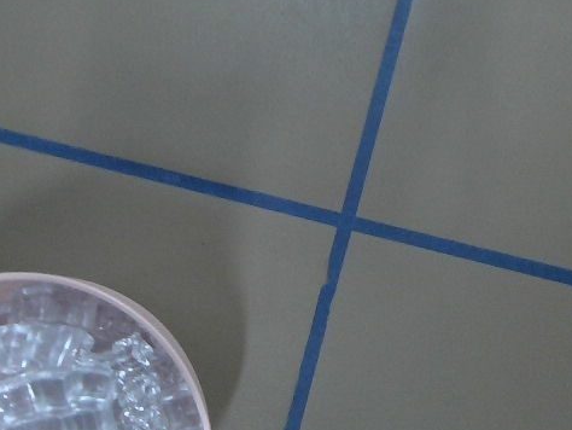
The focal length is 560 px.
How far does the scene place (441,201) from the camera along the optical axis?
0.378 metres

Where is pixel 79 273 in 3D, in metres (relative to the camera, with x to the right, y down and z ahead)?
(-0.141, 0.040, 0.378)

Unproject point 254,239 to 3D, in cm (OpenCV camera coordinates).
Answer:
(-2.2, 1.7, 37.8)

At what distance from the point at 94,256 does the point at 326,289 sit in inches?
6.25

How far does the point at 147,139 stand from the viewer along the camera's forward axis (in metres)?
0.375

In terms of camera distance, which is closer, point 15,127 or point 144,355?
point 144,355

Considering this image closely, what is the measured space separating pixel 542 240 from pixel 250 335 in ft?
0.675

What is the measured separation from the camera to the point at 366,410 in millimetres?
384

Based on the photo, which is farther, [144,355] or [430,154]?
[430,154]

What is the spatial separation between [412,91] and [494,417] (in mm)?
225

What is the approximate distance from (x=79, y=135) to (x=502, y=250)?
0.972ft

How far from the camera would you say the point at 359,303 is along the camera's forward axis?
1.250ft

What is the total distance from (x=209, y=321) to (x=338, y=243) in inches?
4.02

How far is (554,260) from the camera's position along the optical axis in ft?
1.247

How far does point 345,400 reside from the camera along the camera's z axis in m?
0.384

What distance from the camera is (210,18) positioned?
0.371m

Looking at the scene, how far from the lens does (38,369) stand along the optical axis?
0.319m

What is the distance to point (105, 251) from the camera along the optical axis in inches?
14.88

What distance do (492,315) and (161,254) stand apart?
0.227 metres

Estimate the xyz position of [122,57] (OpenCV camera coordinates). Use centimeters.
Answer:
(-11.1, -10.7, 37.2)

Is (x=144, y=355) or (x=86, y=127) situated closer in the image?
(x=144, y=355)
